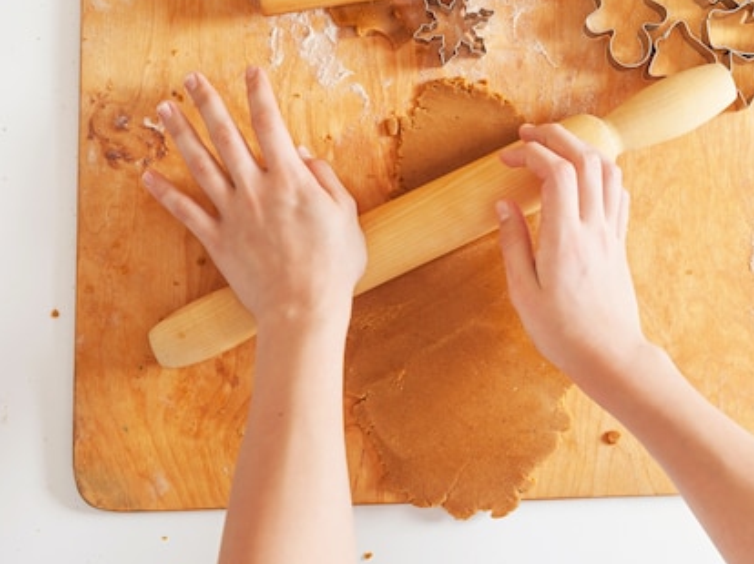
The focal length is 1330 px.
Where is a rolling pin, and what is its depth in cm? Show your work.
Pixel: (456, 206)
Edge pixels: (155, 353), (729, 75)
Size in the image = √((729 − 155)² + (353 − 75)²) = 638 px
Real size ≈ 43.2 cm
Distance from the camera = focal length × real size ÷ size in the image = 1330 × 43.2 ÷ 638 = 90.1 cm
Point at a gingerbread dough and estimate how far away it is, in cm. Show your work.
Pixel: (452, 344)
Edge pixels: (445, 82), (459, 515)
Size in the image = √((459 − 445)² + (515 − 82)²) = 433 px
Real size ≈ 30.5 cm
Distance from the camera = focal length × real size ÷ size in the image = 1330 × 30.5 ÷ 433 = 93.7 cm
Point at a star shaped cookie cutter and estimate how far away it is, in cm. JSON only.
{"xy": [452, 26], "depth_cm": 92.6}
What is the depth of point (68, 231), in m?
0.930
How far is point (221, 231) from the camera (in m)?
0.903
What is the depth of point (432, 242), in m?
0.897
